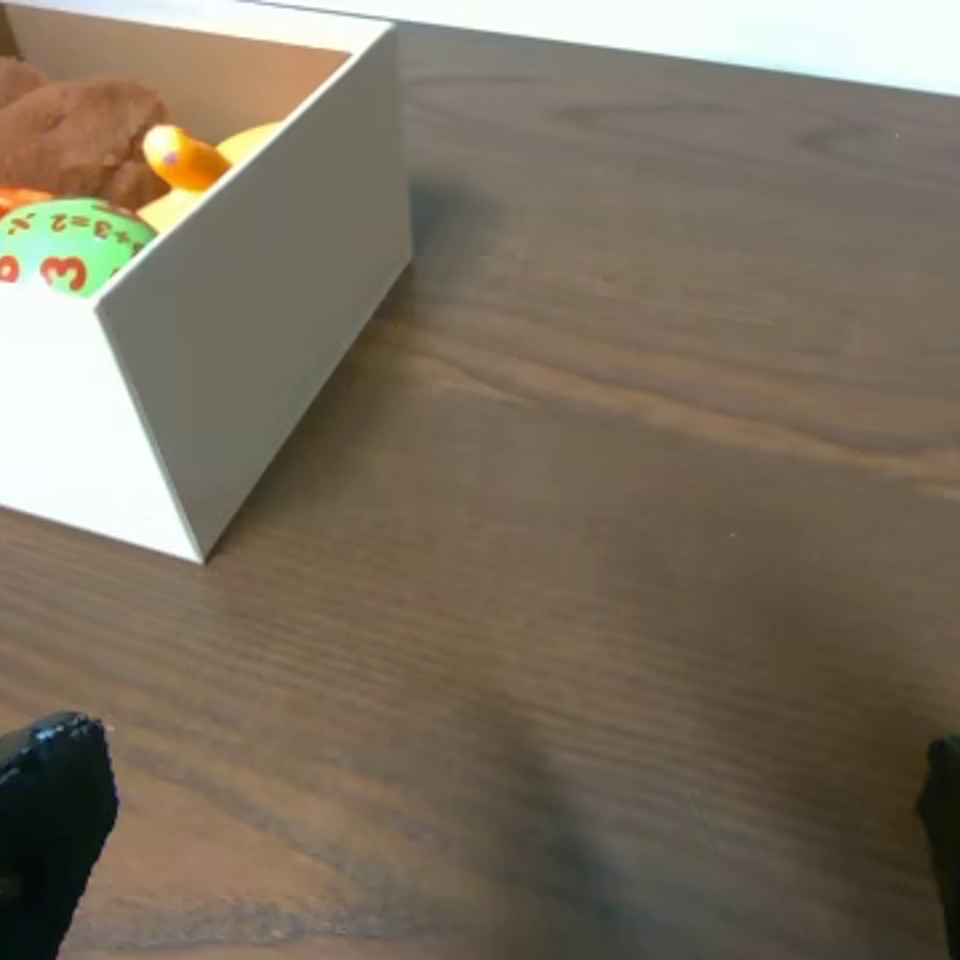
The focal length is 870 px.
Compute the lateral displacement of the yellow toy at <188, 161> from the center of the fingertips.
left 11 cm
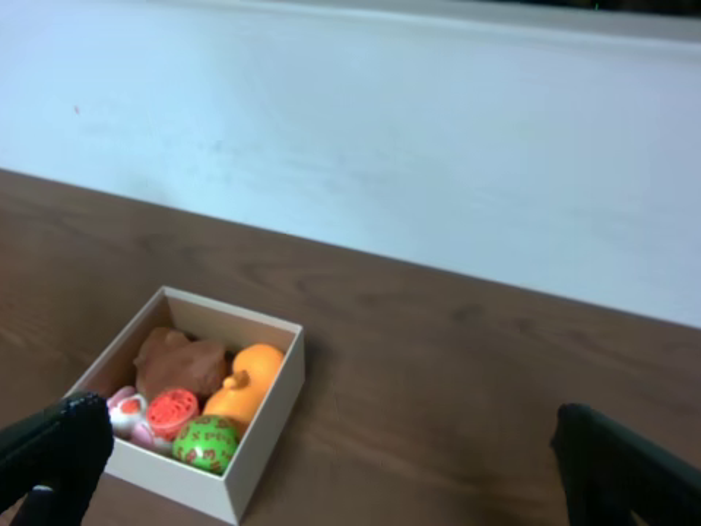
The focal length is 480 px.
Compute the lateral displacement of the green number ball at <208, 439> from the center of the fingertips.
left 11 cm
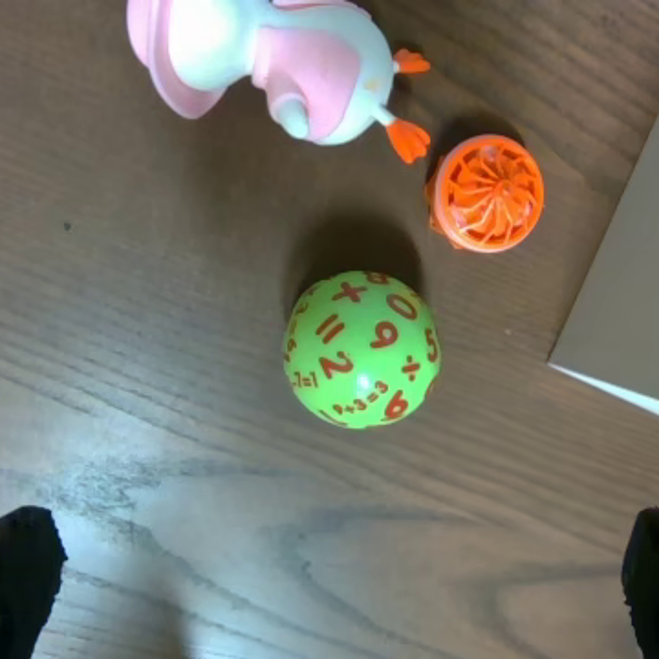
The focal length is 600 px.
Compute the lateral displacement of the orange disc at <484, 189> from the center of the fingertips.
right 7 cm
